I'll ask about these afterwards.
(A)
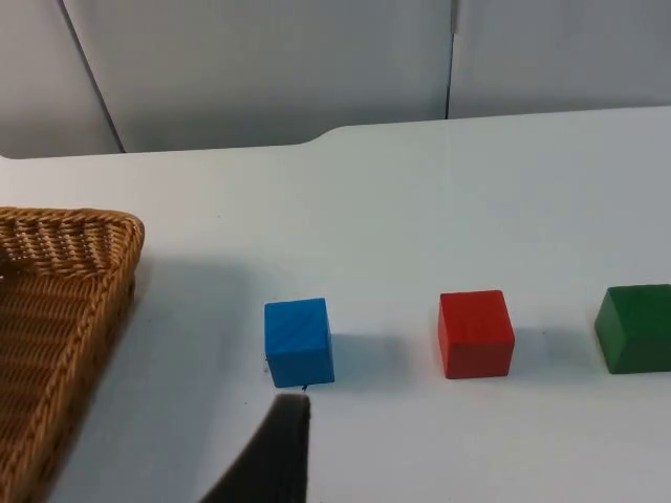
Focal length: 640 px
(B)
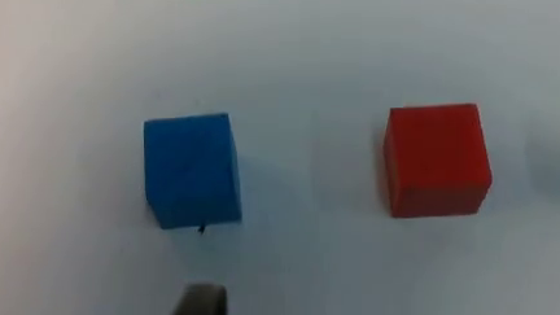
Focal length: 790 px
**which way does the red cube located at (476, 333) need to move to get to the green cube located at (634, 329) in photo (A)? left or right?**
right

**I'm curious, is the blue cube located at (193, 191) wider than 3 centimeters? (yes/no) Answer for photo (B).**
Yes.

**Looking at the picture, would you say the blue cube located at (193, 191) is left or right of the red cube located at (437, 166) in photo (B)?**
left

